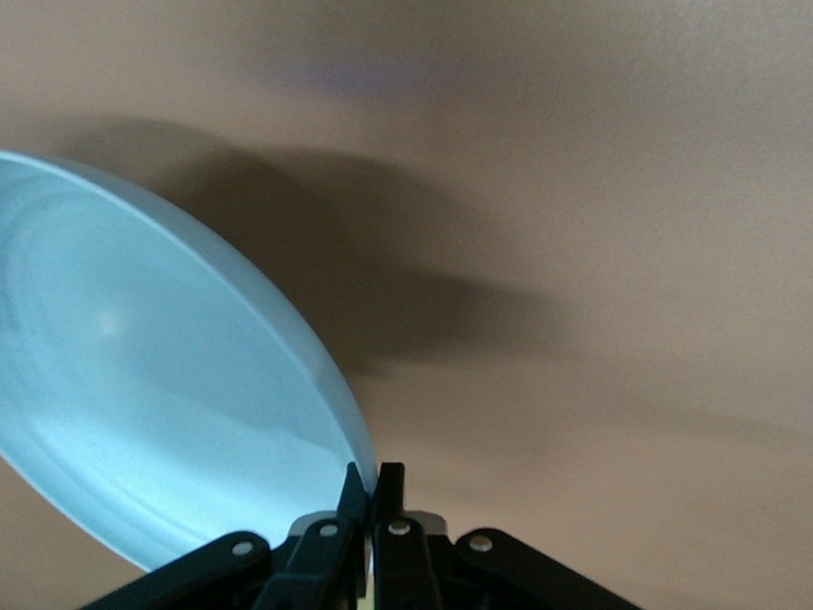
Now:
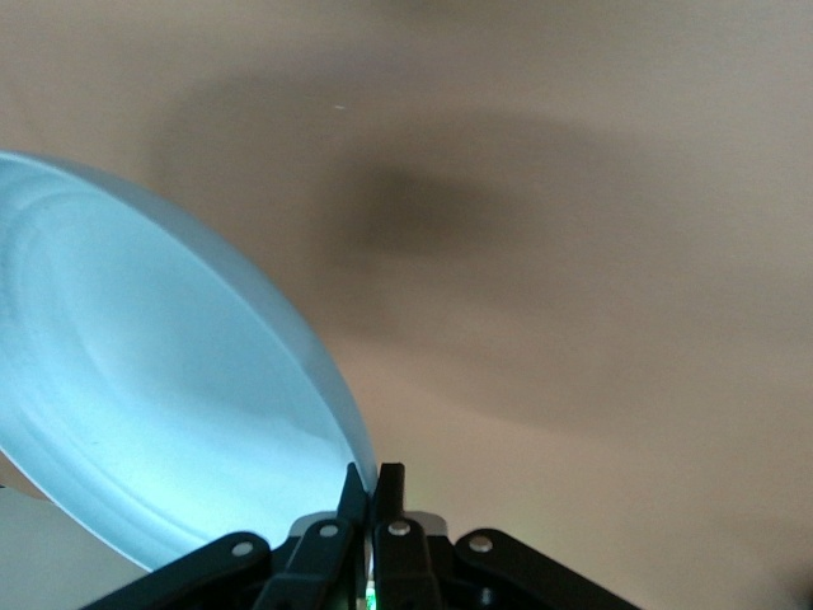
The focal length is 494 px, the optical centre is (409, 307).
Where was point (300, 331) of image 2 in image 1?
moved
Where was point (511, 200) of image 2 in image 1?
[178, 170]
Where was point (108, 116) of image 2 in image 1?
out of view
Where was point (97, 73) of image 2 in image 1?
out of view
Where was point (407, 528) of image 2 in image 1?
on the gripper
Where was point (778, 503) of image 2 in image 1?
[590, 561]
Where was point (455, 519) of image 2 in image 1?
hidden
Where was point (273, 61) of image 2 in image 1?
out of view
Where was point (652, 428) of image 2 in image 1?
[432, 473]
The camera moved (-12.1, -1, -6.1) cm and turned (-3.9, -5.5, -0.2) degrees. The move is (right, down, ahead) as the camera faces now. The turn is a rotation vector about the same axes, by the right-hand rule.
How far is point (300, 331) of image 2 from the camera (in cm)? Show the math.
Same point in image 1: it moved, so can't triangulate
Estimated depth ≈ 13.9 cm
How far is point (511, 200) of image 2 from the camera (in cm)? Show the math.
Same point in image 1: (178, 170)
Lens distortion: small
With the camera's turn undone = (178, 170) rotated by (3.9, 5.5, 0.2) degrees = (230, 138)
Shift in x = 230 - 511 = -281 px
Pixels from centre = 230 - 409 = -179 px
Depth = (focal length * move right - pixels from centre * move ahead) / shift = (494 * (-12.1) - (-179) * (-6.1)) / (-281) = (-5977.4 - 1091.9) / (-281) = -7069.3 / (-281) = 25.2 cm
